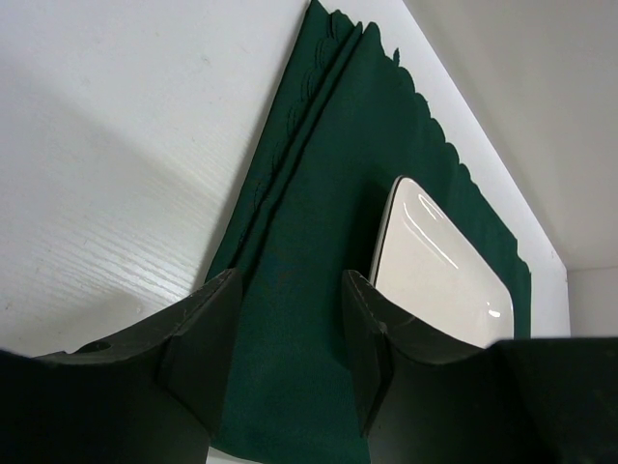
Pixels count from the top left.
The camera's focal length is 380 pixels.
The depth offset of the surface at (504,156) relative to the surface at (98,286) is 47 cm.
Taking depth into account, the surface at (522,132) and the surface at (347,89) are 43 cm apart.
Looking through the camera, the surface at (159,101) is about 20 cm away.
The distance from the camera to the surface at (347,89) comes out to 30 cm.
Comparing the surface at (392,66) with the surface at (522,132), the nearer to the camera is the surface at (392,66).
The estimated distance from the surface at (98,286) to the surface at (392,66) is 33 cm.
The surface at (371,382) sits 9 cm from the camera.
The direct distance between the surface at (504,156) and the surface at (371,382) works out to 65 cm.
